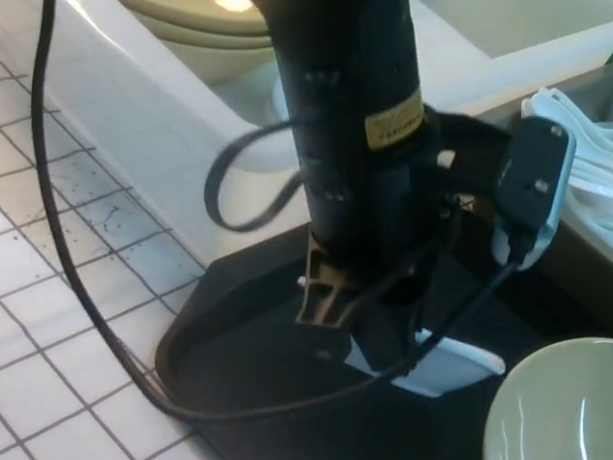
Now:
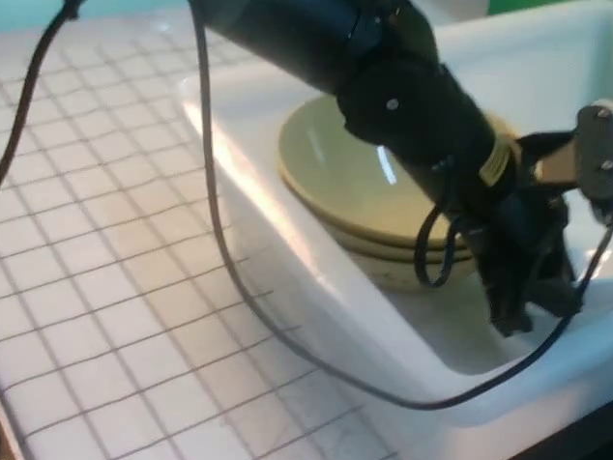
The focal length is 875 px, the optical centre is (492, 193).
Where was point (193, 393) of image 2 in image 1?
out of view
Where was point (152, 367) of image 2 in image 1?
out of view
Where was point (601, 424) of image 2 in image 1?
hidden
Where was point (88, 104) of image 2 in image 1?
out of view
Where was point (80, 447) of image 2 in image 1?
out of view
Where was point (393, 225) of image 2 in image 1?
[169, 9]
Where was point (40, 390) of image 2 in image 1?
out of view
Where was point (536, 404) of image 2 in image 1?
hidden
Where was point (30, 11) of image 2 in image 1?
out of view
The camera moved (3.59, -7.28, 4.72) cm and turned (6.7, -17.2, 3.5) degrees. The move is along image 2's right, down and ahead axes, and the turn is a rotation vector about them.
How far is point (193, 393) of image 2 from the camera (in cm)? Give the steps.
Match in image 1: out of view, so can't triangulate
Depth by eye: about 63.6 cm
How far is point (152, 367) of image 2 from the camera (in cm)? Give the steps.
Match in image 1: out of view, so can't triangulate
Depth by eye: about 65.0 cm
